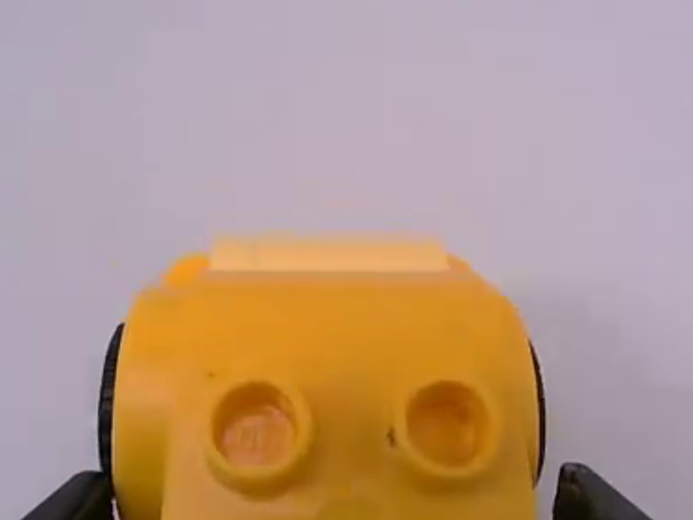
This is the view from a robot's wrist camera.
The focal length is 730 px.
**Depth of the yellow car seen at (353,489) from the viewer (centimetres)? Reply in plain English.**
From the lens, the yellow car seen at (353,489) is about 6.9 cm away.

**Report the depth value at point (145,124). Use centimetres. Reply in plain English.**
Looking through the camera, point (145,124) is about 15.9 cm away.

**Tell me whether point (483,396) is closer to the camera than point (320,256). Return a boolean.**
True

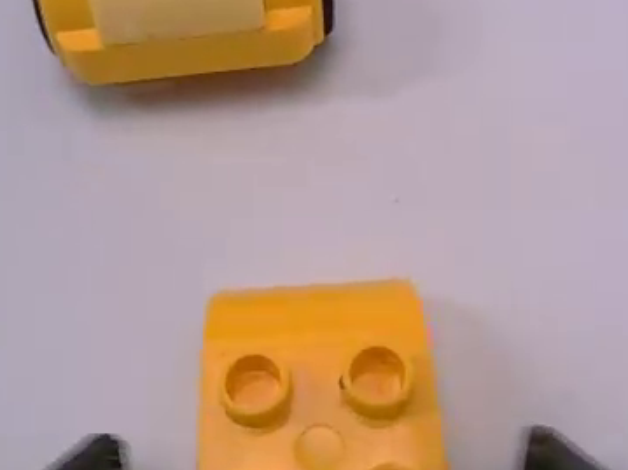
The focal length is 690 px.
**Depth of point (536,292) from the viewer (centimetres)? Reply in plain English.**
From the lens, point (536,292) is about 12.1 cm away.

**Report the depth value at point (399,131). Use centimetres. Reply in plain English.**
Looking through the camera, point (399,131) is about 14.3 cm away.

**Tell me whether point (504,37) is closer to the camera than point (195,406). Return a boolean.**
False

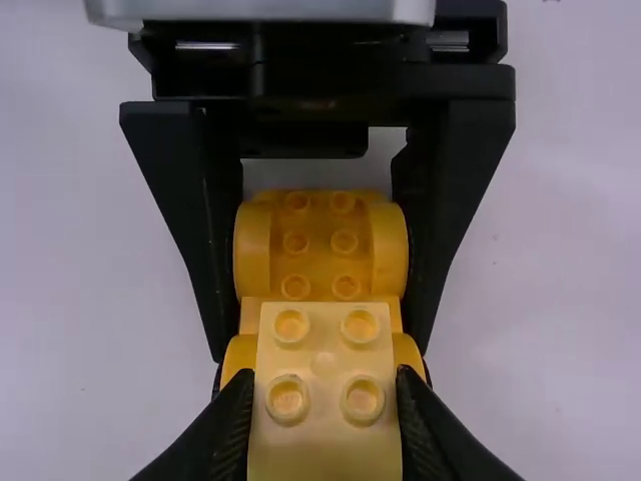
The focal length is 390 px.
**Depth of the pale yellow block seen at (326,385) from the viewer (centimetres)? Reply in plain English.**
From the lens, the pale yellow block seen at (326,385) is about 8.9 cm away.

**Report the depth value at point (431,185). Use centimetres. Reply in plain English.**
Looking through the camera, point (431,185) is about 10.6 cm away.

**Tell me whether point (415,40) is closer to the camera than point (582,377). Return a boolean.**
True

